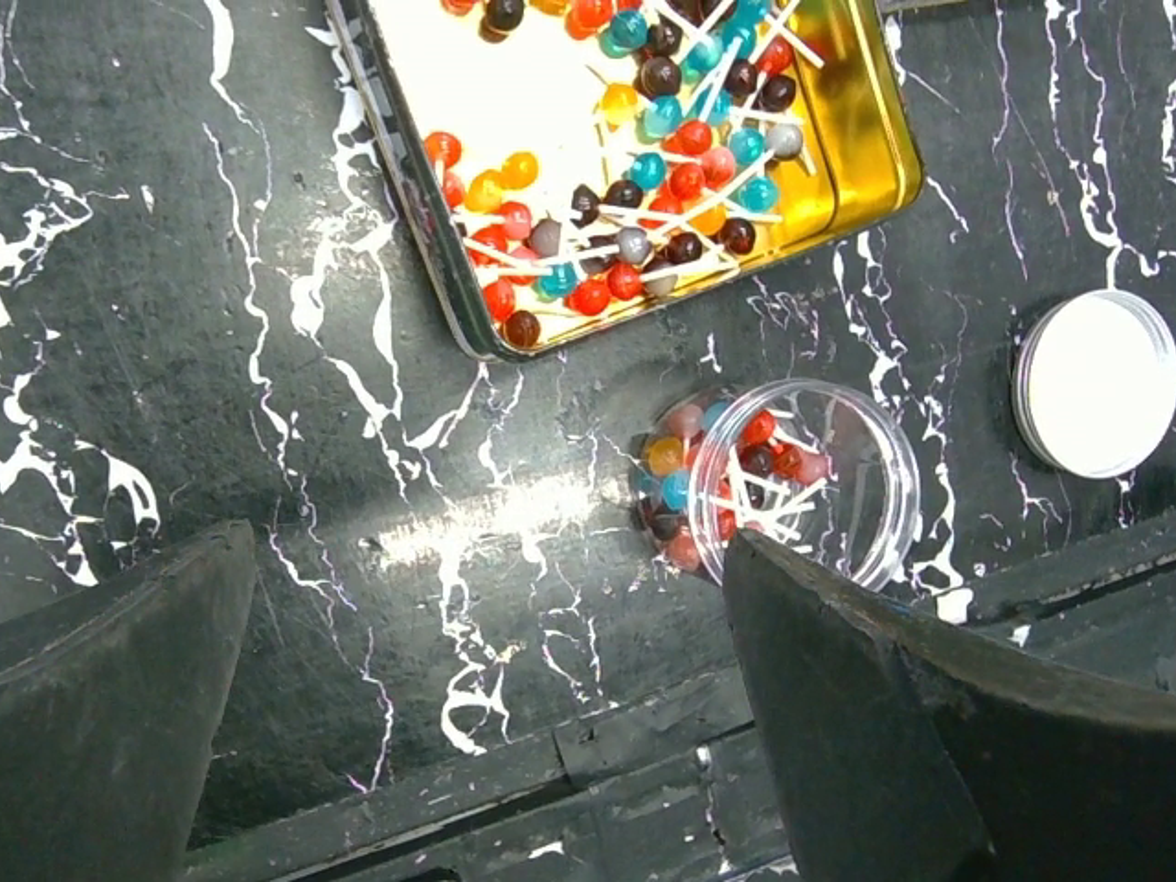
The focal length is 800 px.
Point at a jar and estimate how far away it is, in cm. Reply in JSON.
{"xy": [780, 460], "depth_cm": 31.8}
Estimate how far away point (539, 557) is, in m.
0.31
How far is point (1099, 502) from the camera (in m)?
0.38
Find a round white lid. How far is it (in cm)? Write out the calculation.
Pixel: (1099, 366)
Endpoints: (1098, 293), (1098, 476)
Size in pixels = 476 - 293 = 183 px
Actual size ≈ 8.5 cm
Distance from the camera = focal length · actual size / size in pixels = 800 · 8.5 / 183 = 37.2 cm
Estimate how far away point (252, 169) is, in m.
0.28
